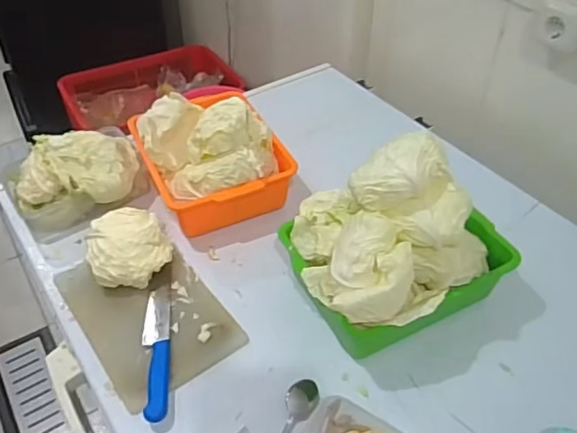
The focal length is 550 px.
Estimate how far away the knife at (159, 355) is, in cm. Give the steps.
Edge pixels: (156, 290), (156, 423)
Actual size across the view ≈ 19.1 cm
Size in pixels = 423 - 290 = 133 px
Depth = focal length × actual size / size in pixels = 550 × 19.1 / 133 = 79.0 cm
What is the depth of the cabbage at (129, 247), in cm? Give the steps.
Edge pixels: (87, 247), (173, 247)
Actual size across the view ≈ 14.0 cm
Size in pixels = 173 - 87 = 86 px
Depth = focal length × actual size / size in pixels = 550 × 14.0 / 86 = 89.5 cm
